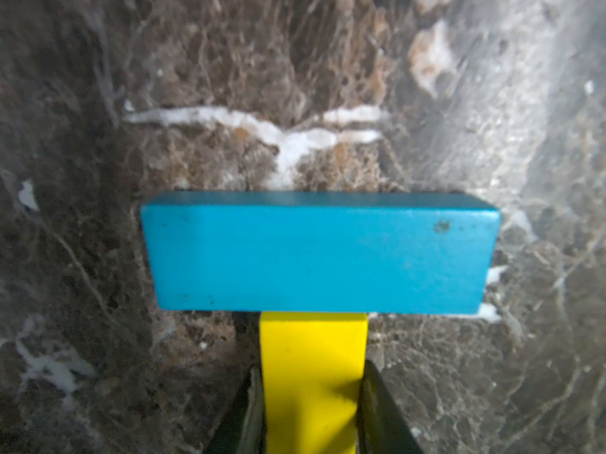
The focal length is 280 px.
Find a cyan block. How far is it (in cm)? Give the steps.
Location: (396, 253)
Endpoints: (147, 249), (491, 254)
Span in the image = √((491 - 147)² + (254 - 249)²) = 344 px
Physical span ≈ 8.7 cm
Distance from the camera = focal length · physical span / span in the image = 280 · 8.7 / 344 = 7.1 cm
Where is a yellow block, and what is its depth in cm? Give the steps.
Location: (311, 345)
Endpoints: (264, 391), (358, 391)
Span in the image = 358 - 264 = 94 px
Physical span ≈ 2.8 cm
Distance from the camera = focal length · physical span / span in the image = 280 · 2.8 / 94 = 8.3 cm
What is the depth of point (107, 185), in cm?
8.2
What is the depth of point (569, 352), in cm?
9.7
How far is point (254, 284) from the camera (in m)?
0.073
